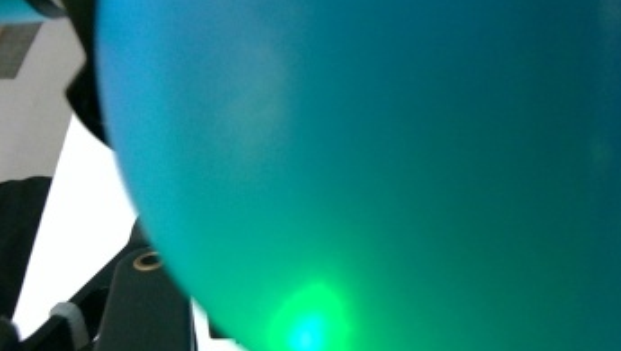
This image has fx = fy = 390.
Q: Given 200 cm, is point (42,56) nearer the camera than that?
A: yes
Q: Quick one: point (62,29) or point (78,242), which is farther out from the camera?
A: point (62,29)
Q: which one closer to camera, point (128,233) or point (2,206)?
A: point (128,233)
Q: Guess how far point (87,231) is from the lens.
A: around 23.3 cm
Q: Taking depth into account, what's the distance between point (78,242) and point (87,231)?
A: around 0.8 cm
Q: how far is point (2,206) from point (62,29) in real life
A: around 93.1 cm
